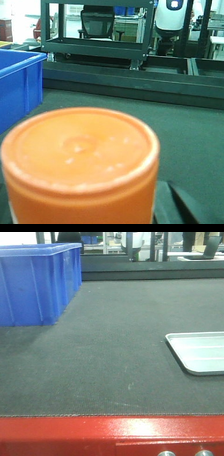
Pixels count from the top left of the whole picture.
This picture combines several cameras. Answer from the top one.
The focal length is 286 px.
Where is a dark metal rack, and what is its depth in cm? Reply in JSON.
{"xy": [98, 48], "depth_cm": 181.5}
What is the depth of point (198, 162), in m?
0.68
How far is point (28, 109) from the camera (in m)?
0.94
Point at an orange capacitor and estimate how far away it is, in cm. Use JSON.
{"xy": [79, 150], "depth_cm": 7.9}
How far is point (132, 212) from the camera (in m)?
0.07
